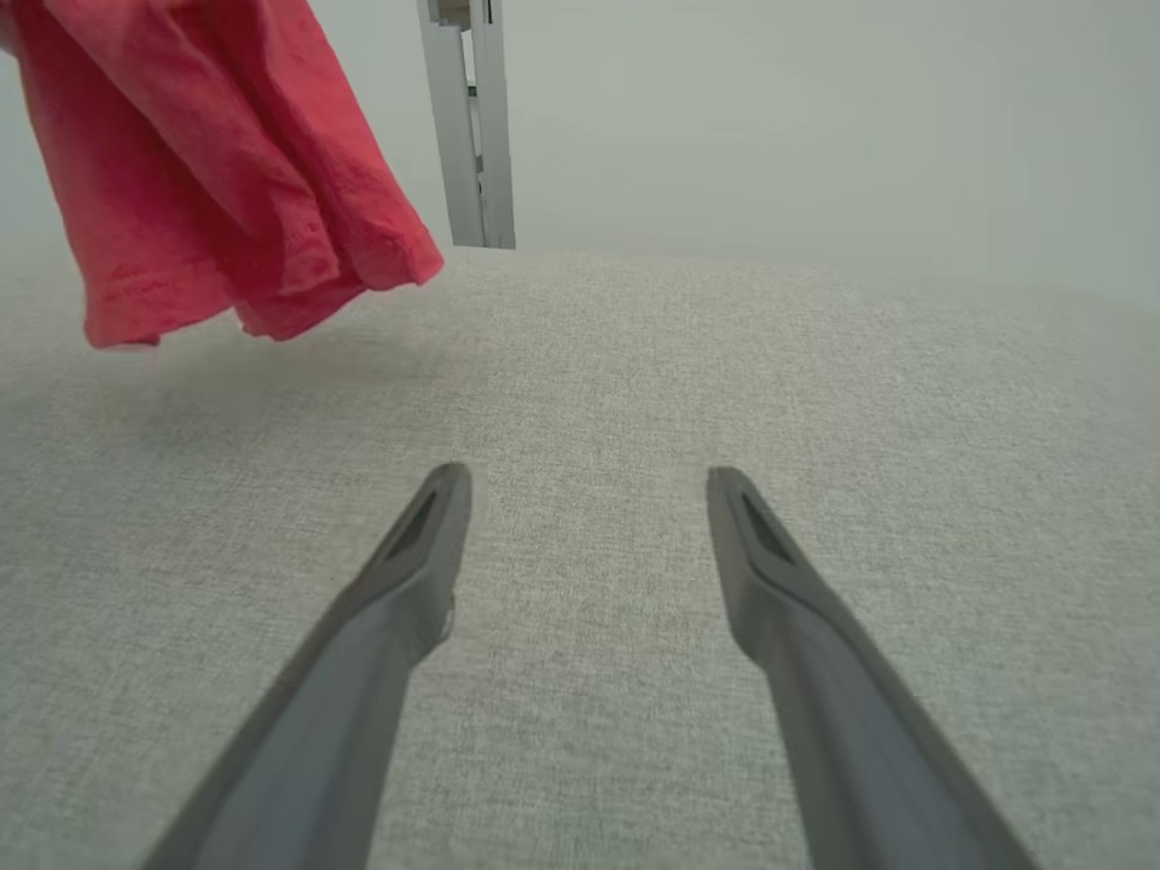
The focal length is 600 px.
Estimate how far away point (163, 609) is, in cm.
17.4
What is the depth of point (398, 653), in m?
0.075
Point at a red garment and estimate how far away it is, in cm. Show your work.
Location: (235, 209)
Opposite edges: (56, 193), (362, 114)
Size in pixels = √((362 − 56)² + (193 − 114)²) = 316 px
Real size ≈ 9.9 cm
Depth = focal length × real size ÷ size in pixels = 600 × 9.9 ÷ 316 = 18.8 cm
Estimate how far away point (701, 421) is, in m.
0.237
